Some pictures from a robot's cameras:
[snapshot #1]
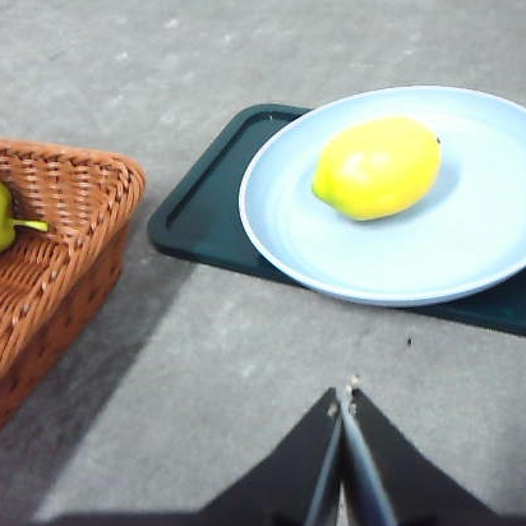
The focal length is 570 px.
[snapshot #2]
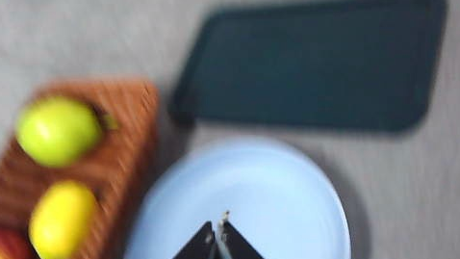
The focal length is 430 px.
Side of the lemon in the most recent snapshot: left.
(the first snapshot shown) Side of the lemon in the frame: right.
